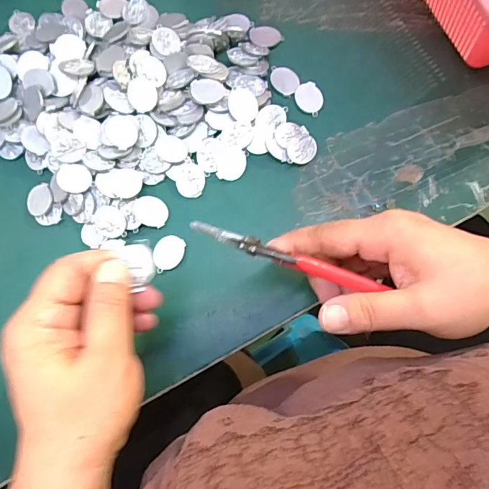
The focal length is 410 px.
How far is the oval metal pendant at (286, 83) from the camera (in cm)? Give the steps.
Edges: (269, 81), (299, 81)
Physical size ≈ 2.4 cm
Size in the image = 299 - 269 = 30 px
Depth = focal length × physical size / size in the image = 410 × 2.4 / 30 = 32.8 cm
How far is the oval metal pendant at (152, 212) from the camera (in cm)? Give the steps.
Edges: (132, 211), (169, 211)
Physical size ≈ 2.7 cm
Size in the image = 169 - 132 = 37 px
Depth = focal length × physical size / size in the image = 410 × 2.7 / 37 = 29.9 cm
